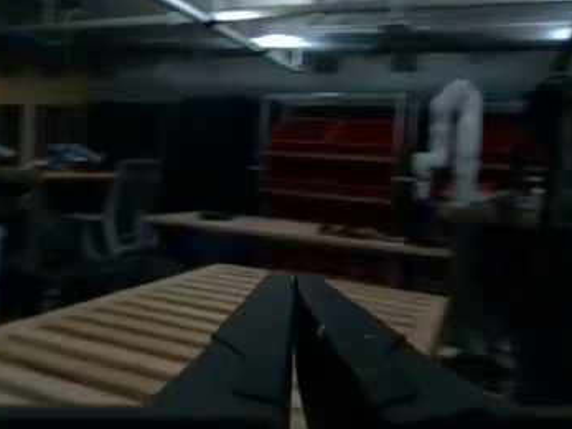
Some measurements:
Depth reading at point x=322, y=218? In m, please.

From the viewpoint of this photo, point x=322, y=218 is 3.46 metres away.

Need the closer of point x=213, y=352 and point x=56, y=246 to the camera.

Comparing point x=213, y=352 and point x=56, y=246, the smaller distance from the camera belongs to point x=213, y=352.

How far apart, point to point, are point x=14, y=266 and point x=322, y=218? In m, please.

Straight-line distance, point x=14, y=266 to point x=322, y=218: 2.00 metres.

